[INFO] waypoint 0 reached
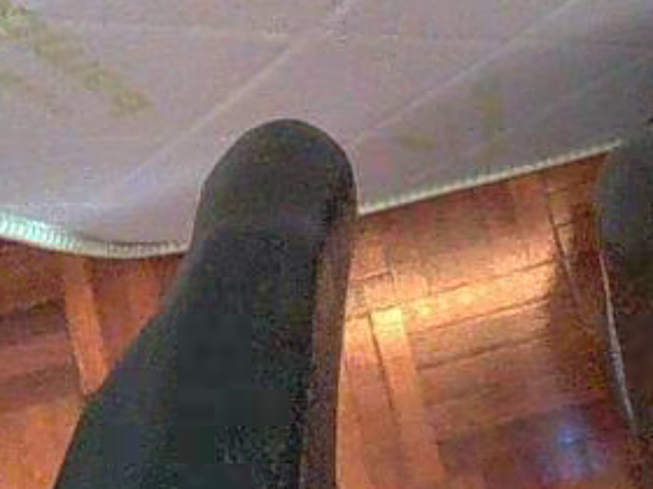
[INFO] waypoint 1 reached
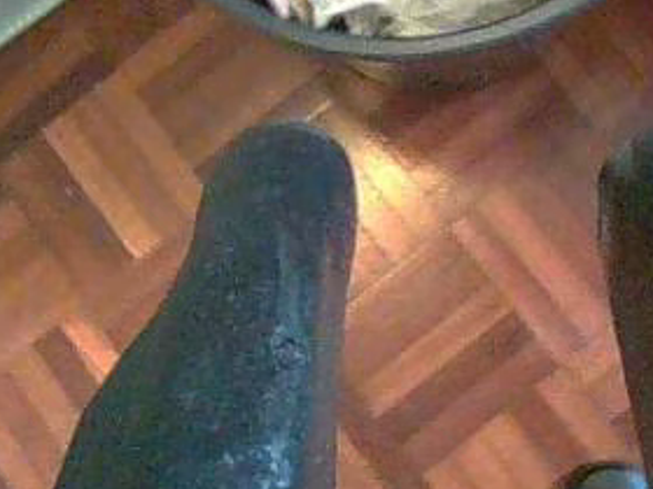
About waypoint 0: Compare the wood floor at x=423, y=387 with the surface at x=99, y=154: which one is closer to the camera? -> The surface at x=99, y=154
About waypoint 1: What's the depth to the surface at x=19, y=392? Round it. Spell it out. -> Seventy-two centimetres
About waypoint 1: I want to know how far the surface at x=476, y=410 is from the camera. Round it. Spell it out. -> Sixty-five centimetres
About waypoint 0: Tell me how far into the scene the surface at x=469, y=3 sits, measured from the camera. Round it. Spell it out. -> Thirty-five centimetres
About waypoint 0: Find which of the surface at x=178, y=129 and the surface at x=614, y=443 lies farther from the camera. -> The surface at x=614, y=443
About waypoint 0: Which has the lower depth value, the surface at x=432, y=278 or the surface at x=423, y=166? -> The surface at x=423, y=166
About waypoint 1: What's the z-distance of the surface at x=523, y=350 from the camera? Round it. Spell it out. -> Sixty-five centimetres
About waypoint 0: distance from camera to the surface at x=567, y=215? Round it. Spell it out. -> Sixty-eight centimetres
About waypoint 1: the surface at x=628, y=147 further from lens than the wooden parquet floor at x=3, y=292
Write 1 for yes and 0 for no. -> 0
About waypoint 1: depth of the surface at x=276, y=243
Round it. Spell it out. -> Seven centimetres
